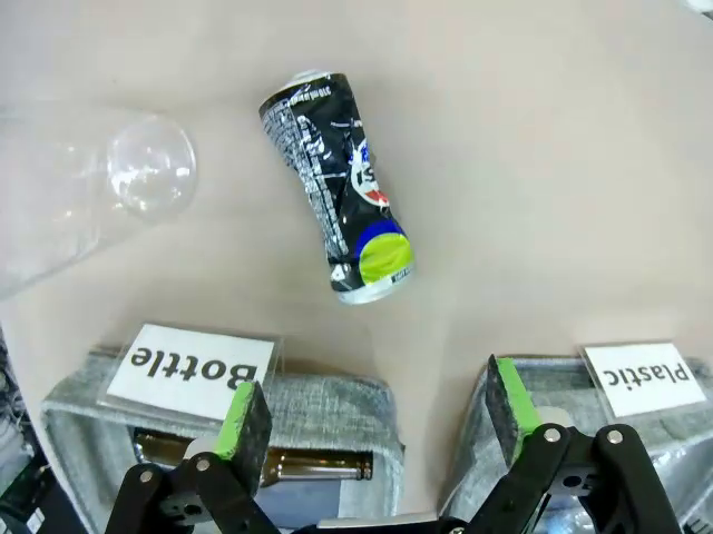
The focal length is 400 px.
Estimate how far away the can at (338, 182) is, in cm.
22.2
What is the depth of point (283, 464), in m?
0.276
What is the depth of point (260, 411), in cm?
12.8
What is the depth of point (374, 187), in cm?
22.7
